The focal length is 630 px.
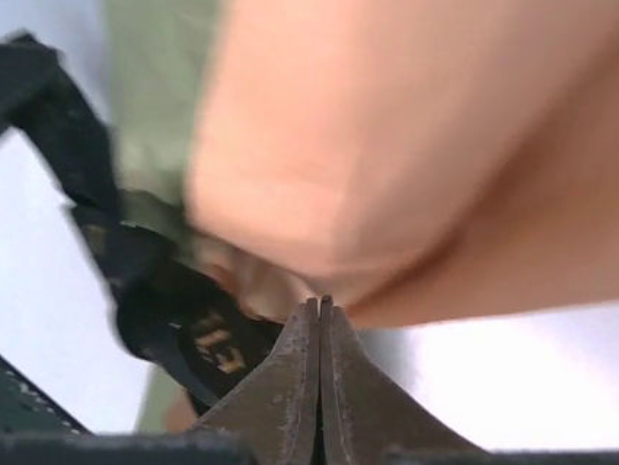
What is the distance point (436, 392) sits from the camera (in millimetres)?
243

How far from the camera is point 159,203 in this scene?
203mm

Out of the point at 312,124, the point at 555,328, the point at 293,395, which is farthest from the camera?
the point at 555,328

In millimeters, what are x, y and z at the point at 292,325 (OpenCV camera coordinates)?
(-3, 19, 125)

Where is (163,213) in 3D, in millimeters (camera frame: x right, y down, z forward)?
(-47, -6, 205)

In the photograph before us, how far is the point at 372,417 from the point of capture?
3.19 inches

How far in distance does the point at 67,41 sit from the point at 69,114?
0.061m

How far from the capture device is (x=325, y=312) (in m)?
0.135

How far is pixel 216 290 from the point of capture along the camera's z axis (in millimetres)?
206

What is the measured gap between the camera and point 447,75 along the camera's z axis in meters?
0.140

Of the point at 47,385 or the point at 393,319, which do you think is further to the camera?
the point at 47,385

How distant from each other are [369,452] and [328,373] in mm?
32

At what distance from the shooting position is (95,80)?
294mm

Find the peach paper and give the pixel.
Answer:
(520, 83)

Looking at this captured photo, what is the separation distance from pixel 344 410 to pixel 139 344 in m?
0.127

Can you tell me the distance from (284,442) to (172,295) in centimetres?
13.5

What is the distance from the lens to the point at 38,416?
370 millimetres

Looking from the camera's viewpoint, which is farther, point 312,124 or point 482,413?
point 482,413
